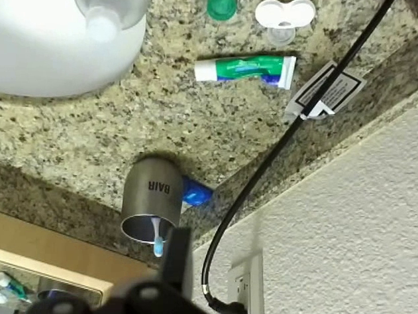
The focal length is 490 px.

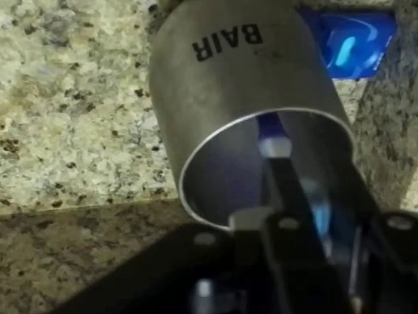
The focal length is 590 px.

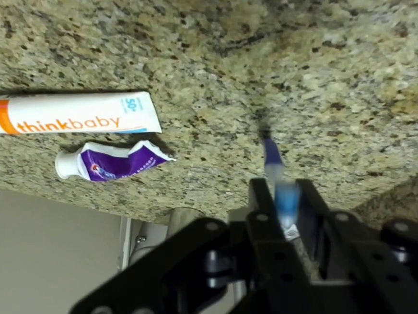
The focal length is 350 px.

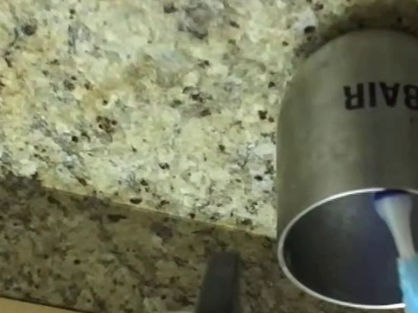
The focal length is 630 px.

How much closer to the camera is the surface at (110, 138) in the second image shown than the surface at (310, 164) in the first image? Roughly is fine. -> 24 cm
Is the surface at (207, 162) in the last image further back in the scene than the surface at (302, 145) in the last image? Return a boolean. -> True
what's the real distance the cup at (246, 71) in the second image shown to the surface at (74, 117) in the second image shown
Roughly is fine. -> 15 cm
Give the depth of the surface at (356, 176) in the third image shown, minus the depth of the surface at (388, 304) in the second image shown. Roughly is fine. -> 25 cm
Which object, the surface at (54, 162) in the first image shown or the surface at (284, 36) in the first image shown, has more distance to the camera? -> The surface at (54, 162) in the first image shown
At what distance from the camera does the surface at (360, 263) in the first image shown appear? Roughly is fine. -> 50 cm
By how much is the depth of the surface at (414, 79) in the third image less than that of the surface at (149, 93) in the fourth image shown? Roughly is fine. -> 10 cm
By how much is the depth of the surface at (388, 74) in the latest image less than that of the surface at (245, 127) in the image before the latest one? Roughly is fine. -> 8 cm
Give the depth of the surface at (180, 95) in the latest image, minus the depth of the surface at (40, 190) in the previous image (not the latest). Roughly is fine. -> -19 cm
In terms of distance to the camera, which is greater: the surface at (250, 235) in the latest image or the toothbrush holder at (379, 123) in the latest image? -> The surface at (250, 235) in the latest image
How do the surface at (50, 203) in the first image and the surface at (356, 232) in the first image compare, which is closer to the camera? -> The surface at (356, 232) in the first image
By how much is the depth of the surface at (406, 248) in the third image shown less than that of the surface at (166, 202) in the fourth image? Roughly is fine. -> 29 cm
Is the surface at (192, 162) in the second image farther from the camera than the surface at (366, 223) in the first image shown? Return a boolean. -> False
